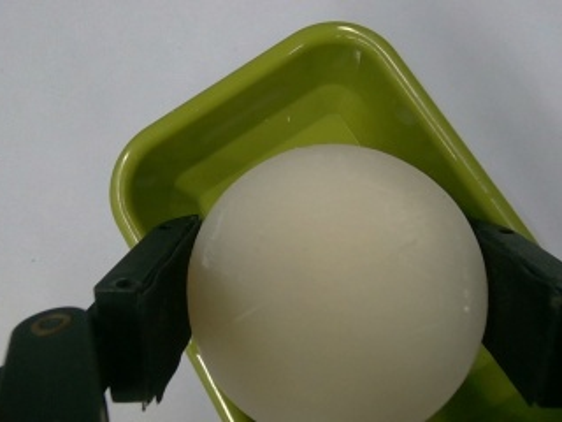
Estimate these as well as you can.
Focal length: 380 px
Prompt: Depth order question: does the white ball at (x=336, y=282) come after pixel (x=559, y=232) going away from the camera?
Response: No.

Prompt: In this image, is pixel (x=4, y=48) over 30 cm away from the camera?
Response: No.

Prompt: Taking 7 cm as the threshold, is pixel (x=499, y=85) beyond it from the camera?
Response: Yes.

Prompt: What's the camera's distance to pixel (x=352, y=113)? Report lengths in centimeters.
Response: 13.1 cm.

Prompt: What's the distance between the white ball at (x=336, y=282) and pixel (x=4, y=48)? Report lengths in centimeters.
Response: 17.9 cm.

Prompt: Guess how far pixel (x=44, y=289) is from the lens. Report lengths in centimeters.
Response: 14.7 cm.

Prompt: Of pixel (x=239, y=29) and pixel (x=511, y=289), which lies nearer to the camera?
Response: Pixel (x=511, y=289).

